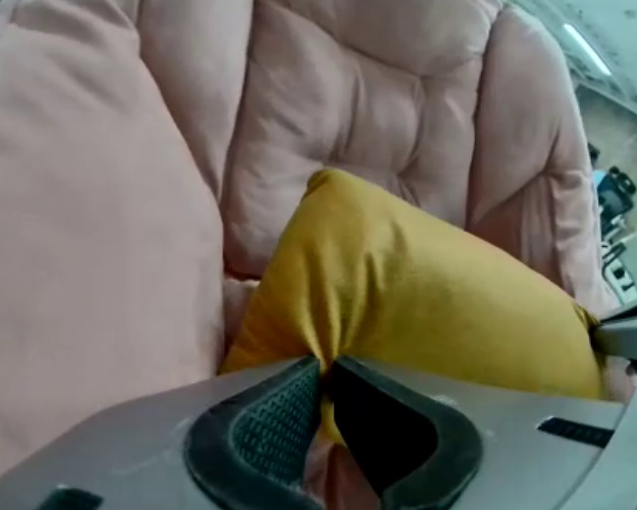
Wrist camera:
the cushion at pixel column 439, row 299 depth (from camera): 10.8 centimetres
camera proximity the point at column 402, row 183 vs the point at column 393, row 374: The point at column 393, row 374
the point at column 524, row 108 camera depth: 23.9 centimetres
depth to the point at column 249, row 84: 19.0 centimetres
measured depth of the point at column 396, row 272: 11.0 centimetres
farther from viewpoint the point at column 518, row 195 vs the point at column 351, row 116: The point at column 518, row 195
